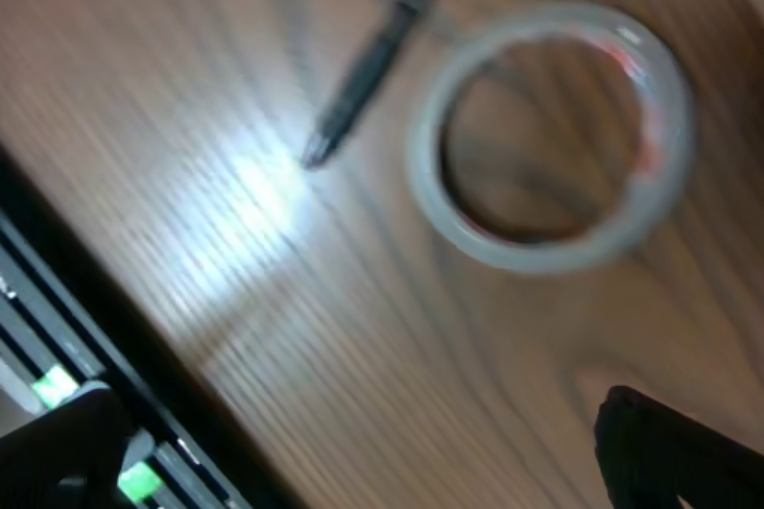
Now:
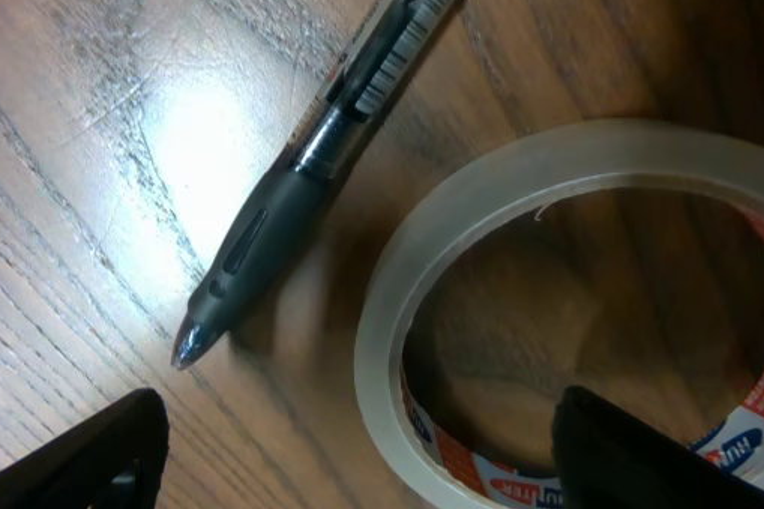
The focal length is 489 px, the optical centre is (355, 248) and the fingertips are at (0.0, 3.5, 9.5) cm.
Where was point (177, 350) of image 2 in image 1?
[305, 156]
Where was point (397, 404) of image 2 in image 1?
[430, 165]
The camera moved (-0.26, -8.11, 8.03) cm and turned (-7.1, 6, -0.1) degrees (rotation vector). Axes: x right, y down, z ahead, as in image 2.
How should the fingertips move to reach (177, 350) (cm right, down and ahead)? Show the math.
Same point in image 1: (305, 156)
Lens distortion: small
With the camera's turn undone = (305, 156) rotated by (7.1, -6, 0.1) degrees = (250, 89)
Shift in y = 89 - 350 = -261 px
Pixels from centre = 89 - 248 = -159 px
Depth = (focal length * move down - pixels from centre * move ahead) / shift = (489 * (-8.11) - (-159) * 8.03) / (-261) = (-3965.79 - (-1276.77)) / (-261) = -2689.02 / (-261) = 10.3 cm
Right of the camera = (x - centre x) * depth / focal length = (177 - 355) * 10.3 / 489 = -3.7 cm
Down from the camera = (y - centre y) * depth / focal length = (350 - 248) * 10.3 / 489 = 2.1 cm
Offset = (right, down, depth) - fingertips = (-3.7, 2.1, 10.3) - (0.0, 3.5, 9.5) = (-3.7, -1.4, 0.8) cm
Between the fingers? maybe
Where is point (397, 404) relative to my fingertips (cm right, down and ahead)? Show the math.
Same point in image 1: (430, 165)
Lens distortion: small
With the camera's turn undone = (430, 165) rotated by (7.1, -6, 0.1) degrees = (380, 102)
Shift in y = 102 - 404 = -302 px
Pixels from centre = 102 - 248 = -146 px
Depth = (focal length * move down - pixels from centre * move ahead) / shift = (489 * (-8.11) - (-146) * 8.03) / (-302) = (-3965.79 - (-1172.38)) / (-302) = -2793.41 / (-302) = 9.2 cm
Right of the camera = (x - centre x) * depth / focal length = (397 - 355) * 9.2 / 489 = 0.8 cm
Down from the camera = (y - centre y) * depth / focal length = (404 - 248) * 9.2 / 489 = 2.9 cm
Offset = (right, down, depth) - fingertips = (0.8, 2.9, 9.2) - (0.0, 3.5, 9.5) = (0.8, -0.6, -0.3) cm
Between the fingers? yes
